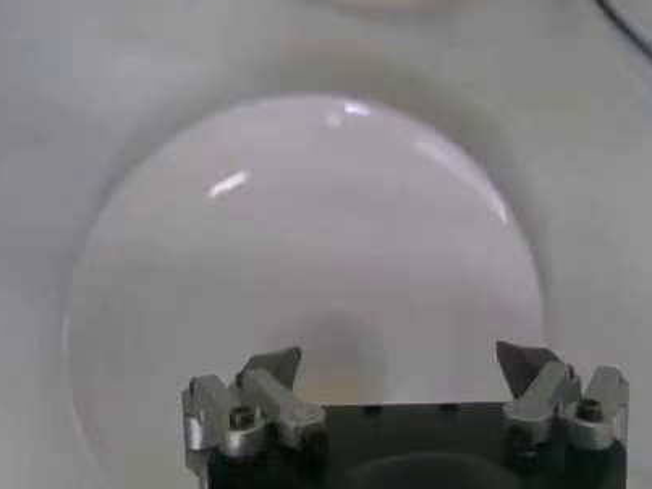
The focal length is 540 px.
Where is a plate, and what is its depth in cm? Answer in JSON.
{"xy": [313, 230], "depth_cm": 38.1}
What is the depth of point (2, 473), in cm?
33.4
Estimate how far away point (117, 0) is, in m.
0.38
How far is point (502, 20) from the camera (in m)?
0.43
